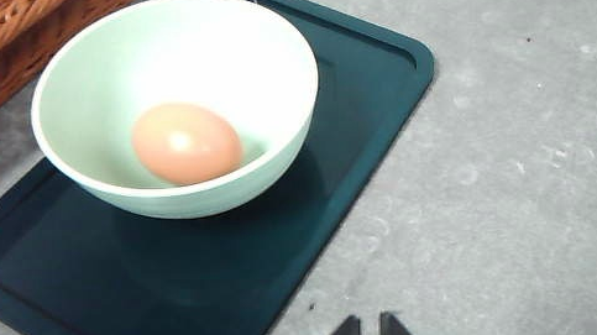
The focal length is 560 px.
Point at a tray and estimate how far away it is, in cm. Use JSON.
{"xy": [334, 188], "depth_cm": 31.0}
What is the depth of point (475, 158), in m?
0.327
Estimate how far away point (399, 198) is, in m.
0.311
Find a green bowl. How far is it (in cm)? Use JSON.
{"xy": [247, 53], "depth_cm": 30.7}
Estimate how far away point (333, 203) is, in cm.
30.0
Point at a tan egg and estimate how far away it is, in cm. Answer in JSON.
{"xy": [188, 144], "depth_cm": 27.0}
